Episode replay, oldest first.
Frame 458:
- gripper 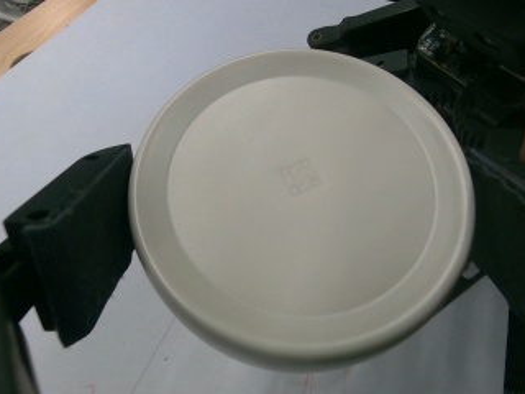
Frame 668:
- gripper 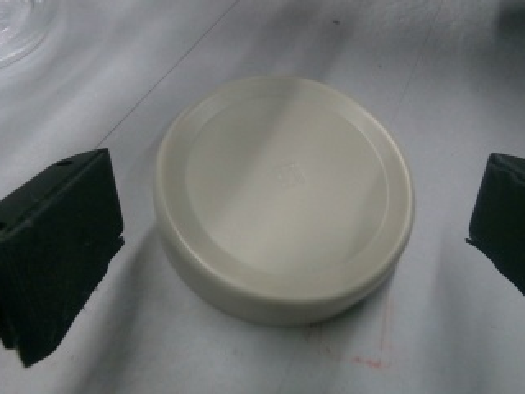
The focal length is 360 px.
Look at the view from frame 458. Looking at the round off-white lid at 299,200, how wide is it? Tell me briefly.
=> roughly 3.0 inches
